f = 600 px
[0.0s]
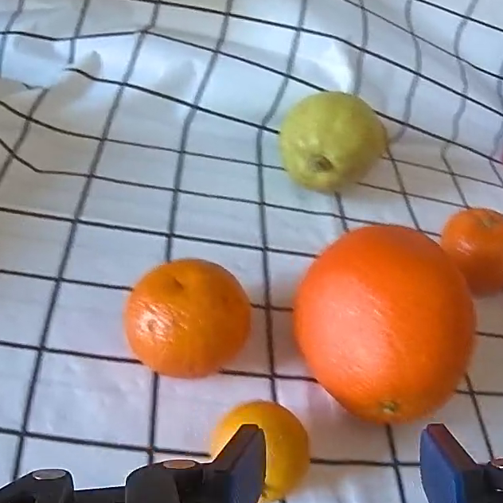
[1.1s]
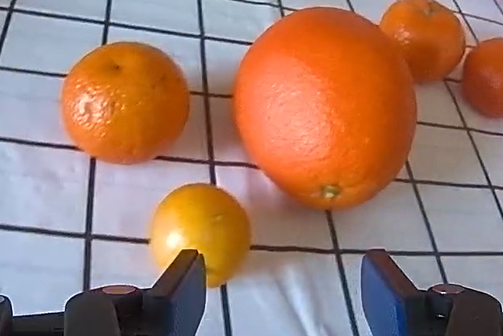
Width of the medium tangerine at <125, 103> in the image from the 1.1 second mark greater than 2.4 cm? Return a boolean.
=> true
